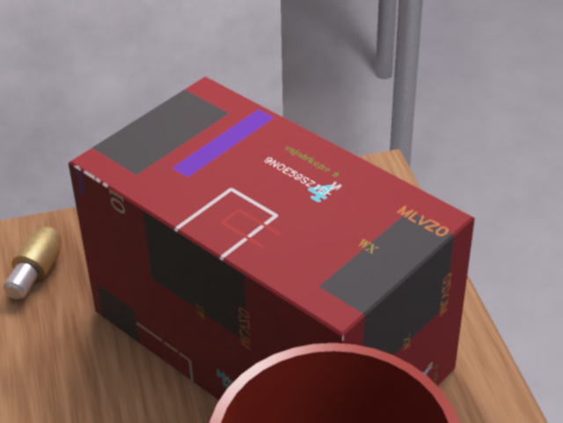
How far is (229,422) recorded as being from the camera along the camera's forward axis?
0.32 meters

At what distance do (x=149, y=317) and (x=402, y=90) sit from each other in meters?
0.99

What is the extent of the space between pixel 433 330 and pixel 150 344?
113 millimetres

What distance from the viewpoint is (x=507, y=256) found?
1524 mm

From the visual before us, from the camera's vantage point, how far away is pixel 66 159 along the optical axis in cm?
83.7

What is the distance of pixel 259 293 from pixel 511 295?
1146mm

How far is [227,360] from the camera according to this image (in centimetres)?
40.7

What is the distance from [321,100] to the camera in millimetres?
1793

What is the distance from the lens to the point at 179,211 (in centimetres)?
38.9

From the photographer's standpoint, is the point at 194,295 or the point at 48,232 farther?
the point at 48,232

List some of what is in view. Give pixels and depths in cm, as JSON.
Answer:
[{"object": "box", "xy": [263, 242], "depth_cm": 37.7}]

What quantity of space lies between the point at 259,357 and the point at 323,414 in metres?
0.05

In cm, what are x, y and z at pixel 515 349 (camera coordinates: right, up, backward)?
(29.0, -17.0, -140.1)

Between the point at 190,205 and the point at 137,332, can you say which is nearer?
the point at 190,205

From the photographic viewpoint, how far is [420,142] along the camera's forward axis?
170.9cm

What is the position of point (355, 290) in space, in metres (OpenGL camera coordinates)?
(0.024, -0.025, -0.360)

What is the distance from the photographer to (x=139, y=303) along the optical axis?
43.1 centimetres

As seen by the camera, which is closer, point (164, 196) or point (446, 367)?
point (164, 196)
